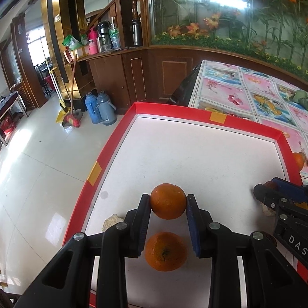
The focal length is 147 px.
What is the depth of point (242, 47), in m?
0.842
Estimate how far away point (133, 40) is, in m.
1.038
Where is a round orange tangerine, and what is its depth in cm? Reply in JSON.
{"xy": [168, 201], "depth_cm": 10.9}
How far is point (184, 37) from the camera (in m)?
0.917
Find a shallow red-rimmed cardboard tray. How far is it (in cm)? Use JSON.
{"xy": [219, 122], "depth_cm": 21.2}
